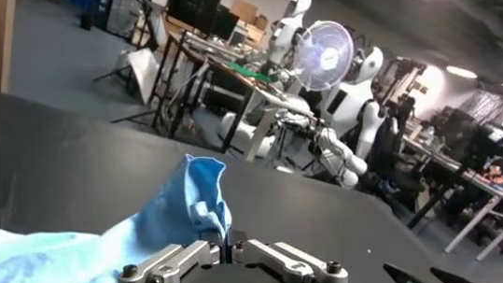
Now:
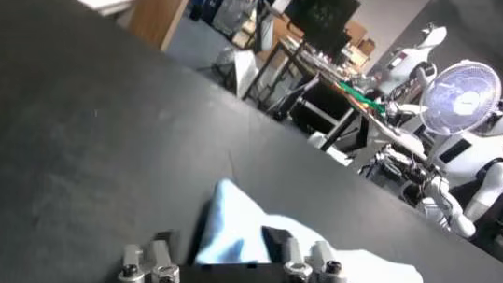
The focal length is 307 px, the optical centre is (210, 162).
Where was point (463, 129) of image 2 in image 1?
[334, 81]
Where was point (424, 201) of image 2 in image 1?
[323, 152]
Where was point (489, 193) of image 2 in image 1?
[369, 132]
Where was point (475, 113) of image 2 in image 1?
[338, 65]
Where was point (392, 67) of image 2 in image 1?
[275, 38]
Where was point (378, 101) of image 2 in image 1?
[270, 71]
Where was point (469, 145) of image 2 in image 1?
[346, 94]
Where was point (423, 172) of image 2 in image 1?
[312, 128]
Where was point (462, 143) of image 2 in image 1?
[340, 93]
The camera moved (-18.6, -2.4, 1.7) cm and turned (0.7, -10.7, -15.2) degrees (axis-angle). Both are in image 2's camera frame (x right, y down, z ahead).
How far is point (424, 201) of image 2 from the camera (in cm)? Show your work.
Same point in image 1: (323, 152)
Lens distortion: small
Without the rotation = (323, 152) rotated by (-0.7, 10.7, 15.2) degrees = (391, 196)
Shift in x = 391 - 424 = -33 px
Pixels from centre = 391 - 210 = 181 px
Depth = (focal length * move right - pixels from centre * move ahead) / shift = (307 * (-18.6) - 181 * 1.7) / (-33) = (-5710.2 - 307.7) / (-33) = -6017.9 / (-33) = 182.4 cm
